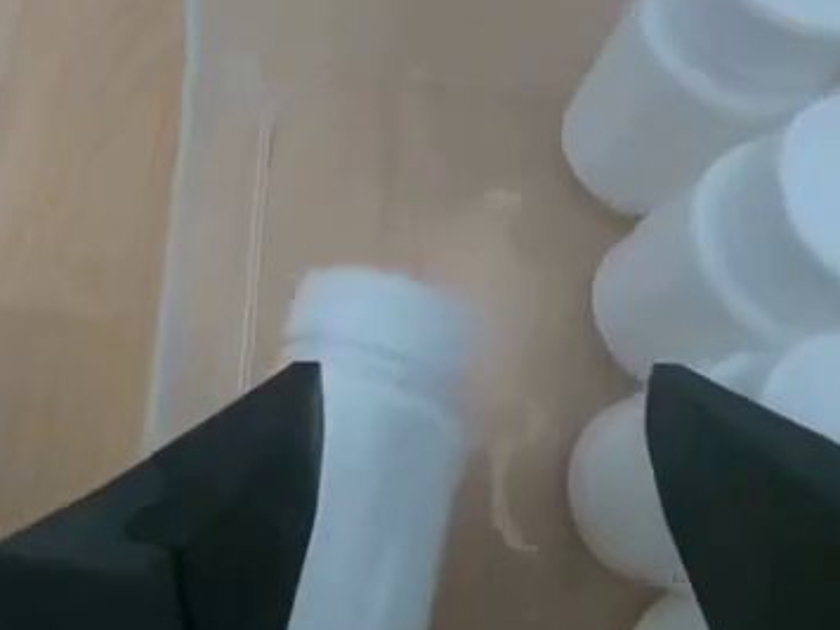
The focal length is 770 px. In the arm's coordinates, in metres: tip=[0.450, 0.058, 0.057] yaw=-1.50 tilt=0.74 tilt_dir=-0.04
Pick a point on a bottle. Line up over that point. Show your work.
Bottle: at (378, 326)
Spot straight below the gripper: (459, 444)
Error right in the picture ≈ -0.014 m
Error up in the picture ≈ 0.019 m
Picture right, in the arm's axes = (cos(yaw), sin(yaw)) = (cos(-1.50), sin(-1.50)) = (0.071, -0.997)
Picture up, in the arm's axes = (-sin(yaw), cos(yaw)) = (0.997, 0.071)
Move = error right × picture right + error up × picture up = -0.014 × (0.071, -0.997) + 0.019 × (0.997, 0.071) = (0.018, 0.015) m
Target = tip + move = (0.450, 0.058) + (0.018, 0.015) = (0.468, 0.073) m
Length of the move = √(0.018² + 0.015²) = 0.023 m
Already lined up (within 0.02 m)? 0.023 ≥ 0.02, so no
